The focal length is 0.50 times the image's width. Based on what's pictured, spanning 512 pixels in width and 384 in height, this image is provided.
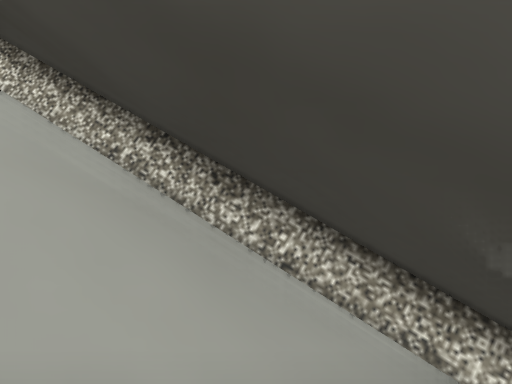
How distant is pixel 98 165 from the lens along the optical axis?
0.807ft

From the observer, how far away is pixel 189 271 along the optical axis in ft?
0.25

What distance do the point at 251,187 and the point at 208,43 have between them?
38.2cm

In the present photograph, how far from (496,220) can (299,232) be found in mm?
355

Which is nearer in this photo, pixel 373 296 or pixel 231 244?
pixel 231 244

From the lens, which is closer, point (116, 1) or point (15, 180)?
point (15, 180)

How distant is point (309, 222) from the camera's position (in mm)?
531

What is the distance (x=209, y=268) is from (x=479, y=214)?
204 millimetres

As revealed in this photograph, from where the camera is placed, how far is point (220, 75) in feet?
0.74

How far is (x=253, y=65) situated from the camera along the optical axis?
186 millimetres

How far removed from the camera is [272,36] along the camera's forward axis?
5.92 inches

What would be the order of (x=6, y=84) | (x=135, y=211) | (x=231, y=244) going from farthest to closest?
1. (x=6, y=84)
2. (x=231, y=244)
3. (x=135, y=211)

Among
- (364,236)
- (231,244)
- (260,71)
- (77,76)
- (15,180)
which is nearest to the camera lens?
(15,180)

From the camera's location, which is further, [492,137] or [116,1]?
[116,1]

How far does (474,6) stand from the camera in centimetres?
8.7

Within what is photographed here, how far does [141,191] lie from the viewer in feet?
0.85

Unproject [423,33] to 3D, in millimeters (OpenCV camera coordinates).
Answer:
(66, -62, 104)

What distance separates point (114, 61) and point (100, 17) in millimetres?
105

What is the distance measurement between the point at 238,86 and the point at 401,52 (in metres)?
0.14

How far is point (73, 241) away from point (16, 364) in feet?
0.10

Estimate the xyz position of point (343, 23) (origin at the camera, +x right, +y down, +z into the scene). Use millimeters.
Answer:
(39, -76, 119)

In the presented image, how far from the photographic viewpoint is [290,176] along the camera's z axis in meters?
0.37

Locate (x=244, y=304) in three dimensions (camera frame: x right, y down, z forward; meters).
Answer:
(-0.003, 0.033, 0.078)
